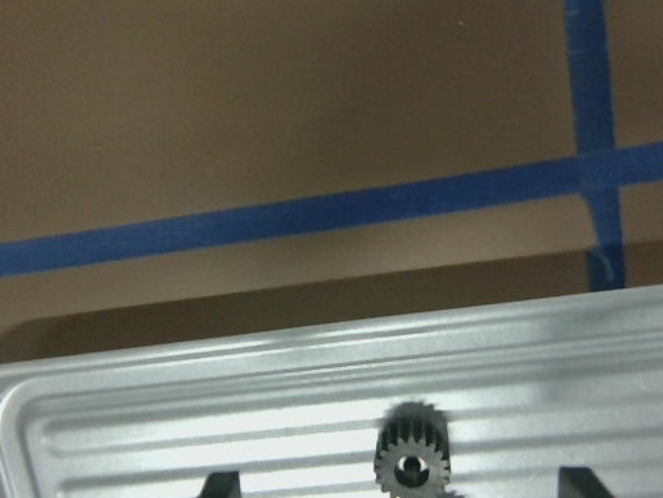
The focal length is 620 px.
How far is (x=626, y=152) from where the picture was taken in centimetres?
16.2

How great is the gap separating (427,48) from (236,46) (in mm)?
51

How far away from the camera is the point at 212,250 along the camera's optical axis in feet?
0.595

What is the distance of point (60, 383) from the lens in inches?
7.48

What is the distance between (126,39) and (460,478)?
0.158 metres

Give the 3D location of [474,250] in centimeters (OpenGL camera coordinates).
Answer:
(4.0, 0.0, -17.1)

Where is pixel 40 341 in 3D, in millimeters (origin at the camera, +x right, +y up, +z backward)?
(-90, -28, -193)

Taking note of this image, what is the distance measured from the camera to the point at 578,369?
0.558ft

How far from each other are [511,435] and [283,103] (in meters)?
0.114

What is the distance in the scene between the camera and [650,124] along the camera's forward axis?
0.160m

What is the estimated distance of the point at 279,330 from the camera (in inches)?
6.75

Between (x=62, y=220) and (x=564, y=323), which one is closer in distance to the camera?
(x=564, y=323)

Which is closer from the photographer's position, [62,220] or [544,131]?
[544,131]

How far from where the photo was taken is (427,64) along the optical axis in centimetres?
16.5

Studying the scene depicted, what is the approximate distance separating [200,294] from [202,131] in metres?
0.047

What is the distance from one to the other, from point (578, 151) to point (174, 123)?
111mm

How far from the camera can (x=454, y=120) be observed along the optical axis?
0.166 m

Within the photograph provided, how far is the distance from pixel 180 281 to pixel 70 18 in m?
0.079

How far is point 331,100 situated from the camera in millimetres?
170

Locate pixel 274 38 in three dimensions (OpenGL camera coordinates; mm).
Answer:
(-15, 57, -170)
